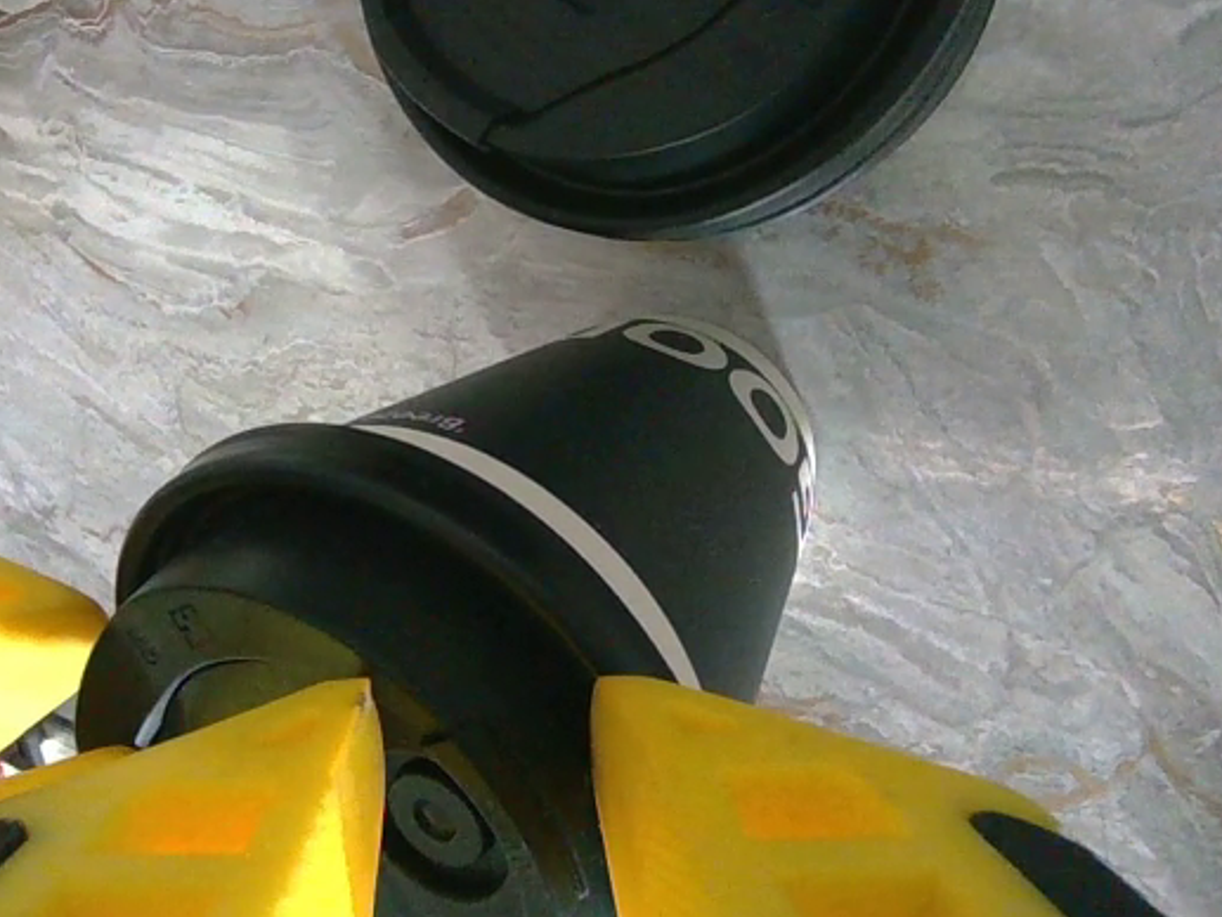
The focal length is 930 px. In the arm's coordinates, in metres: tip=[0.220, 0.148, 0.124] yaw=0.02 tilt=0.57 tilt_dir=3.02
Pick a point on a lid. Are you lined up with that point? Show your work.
Lid: pixel (658, 15)
Where the gripper would land: (500, 719)
Offset right in the image ~ -0.006 m (measured parallel to the ground, though from here the point appears right of the landing spot)
Offset up in the image ~ 0.067 m
Image right, in the arm's axes = (cos(yaw), sin(yaw)) = (cos(0.02), sin(0.02)) = (1.000, 0.020)
Image up, in the arm's axes = (-sin(yaw), cos(yaw)) = (-0.020, 1.000)
Move = offset right * image right + offset up * image up = -0.006 * (1.000, 0.020) + 0.067 * (-0.020, 1.000) = (-0.007, 0.067) m
New position = tip + move = (0.220, 0.148) + (-0.007, 0.067) = (0.213, 0.215) m
Length of the move = sqrt((-0.007)**2 + 0.067**2) = 0.067 m
Lined up (within 0.02 m)? 0.067 >= 0.02, so no
